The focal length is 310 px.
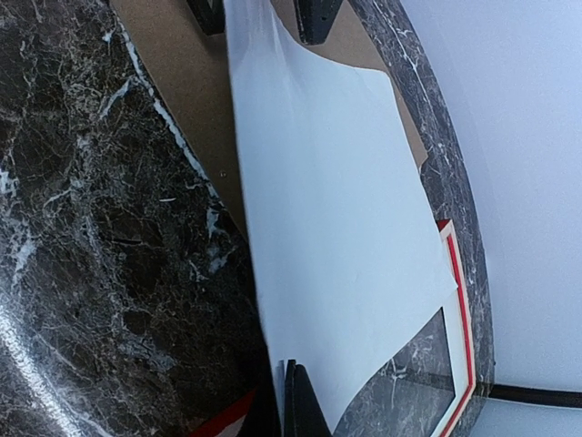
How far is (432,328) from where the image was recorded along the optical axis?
0.374m

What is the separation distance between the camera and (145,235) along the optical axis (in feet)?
0.586

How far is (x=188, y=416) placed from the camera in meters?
0.176

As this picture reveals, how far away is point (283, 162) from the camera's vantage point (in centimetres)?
23.2

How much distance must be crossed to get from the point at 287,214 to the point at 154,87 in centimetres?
13.1

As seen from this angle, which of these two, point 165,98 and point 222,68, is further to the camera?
point 222,68

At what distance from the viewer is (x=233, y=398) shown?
0.199m

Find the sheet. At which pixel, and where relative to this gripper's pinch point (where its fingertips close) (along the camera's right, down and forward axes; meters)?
(336, 228), offset (0.045, -0.044, 0.163)

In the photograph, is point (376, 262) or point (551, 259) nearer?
point (376, 262)

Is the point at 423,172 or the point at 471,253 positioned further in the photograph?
the point at 471,253

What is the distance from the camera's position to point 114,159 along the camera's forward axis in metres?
0.170

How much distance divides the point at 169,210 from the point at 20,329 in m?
0.120

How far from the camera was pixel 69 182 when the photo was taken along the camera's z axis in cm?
15.2

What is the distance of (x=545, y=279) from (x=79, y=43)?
786mm

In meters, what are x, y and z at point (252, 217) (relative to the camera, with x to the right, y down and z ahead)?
(-0.021, -0.001, 0.212)

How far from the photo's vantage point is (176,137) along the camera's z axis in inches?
7.76

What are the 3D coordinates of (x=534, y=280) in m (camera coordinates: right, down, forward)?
(0.523, 0.128, 0.494)

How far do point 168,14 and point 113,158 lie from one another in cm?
12.5
